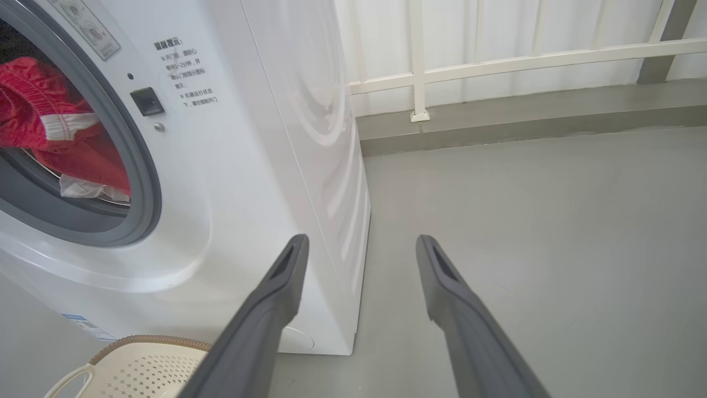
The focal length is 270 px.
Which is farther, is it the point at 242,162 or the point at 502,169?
the point at 502,169

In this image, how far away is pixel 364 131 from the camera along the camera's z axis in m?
1.108

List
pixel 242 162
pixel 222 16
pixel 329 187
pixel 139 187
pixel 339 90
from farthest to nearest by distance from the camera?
pixel 339 90 → pixel 329 187 → pixel 139 187 → pixel 242 162 → pixel 222 16

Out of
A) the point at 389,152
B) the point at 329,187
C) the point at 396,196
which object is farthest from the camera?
the point at 389,152

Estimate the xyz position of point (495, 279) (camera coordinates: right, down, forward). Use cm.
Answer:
(29.4, 11.8, 55.9)

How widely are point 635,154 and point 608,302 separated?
60.1 centimetres

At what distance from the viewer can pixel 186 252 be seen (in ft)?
1.140

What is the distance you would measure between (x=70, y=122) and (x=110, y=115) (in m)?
0.070

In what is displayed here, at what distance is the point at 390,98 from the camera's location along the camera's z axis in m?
1.147

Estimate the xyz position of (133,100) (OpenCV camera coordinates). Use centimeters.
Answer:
(-18.5, -10.3, 22.1)

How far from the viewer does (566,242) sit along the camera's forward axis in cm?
59.2

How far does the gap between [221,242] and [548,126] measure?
42.82 inches

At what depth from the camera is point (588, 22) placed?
34.46 inches

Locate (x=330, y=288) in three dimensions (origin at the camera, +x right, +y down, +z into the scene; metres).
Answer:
(-0.032, 0.091, 0.371)

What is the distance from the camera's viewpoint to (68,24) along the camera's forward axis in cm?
19.0

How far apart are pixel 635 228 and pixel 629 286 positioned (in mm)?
183

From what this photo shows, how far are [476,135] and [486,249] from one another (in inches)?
20.98

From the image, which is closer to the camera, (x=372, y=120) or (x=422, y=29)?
(x=422, y=29)

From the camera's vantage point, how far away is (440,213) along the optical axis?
29.45 inches

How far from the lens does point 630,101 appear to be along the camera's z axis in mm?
890

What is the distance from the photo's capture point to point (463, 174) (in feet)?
2.848

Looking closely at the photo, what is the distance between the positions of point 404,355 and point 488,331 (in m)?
0.465

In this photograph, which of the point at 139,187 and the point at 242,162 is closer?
the point at 242,162
